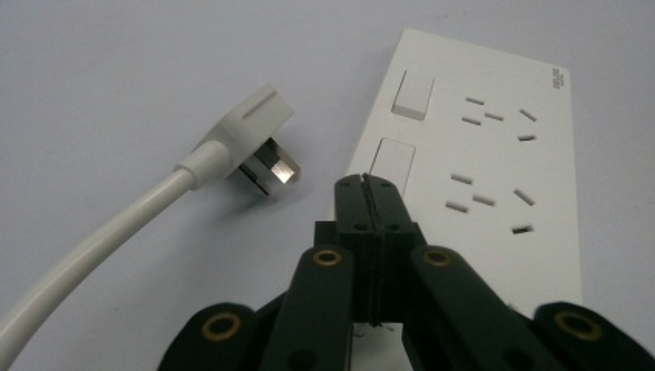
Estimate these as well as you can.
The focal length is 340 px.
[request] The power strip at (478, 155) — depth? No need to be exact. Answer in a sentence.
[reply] From the viewpoint of this photo, the power strip at (478, 155) is 13 cm away.
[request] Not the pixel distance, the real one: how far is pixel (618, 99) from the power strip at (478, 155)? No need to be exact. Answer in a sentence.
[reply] The actual distance between pixel (618, 99) and the power strip at (478, 155) is close to 13 cm.
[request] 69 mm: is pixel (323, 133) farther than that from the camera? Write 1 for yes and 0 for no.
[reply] 1
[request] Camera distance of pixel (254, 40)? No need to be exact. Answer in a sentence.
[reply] Relative to the camera, pixel (254, 40) sits at a depth of 20 cm.
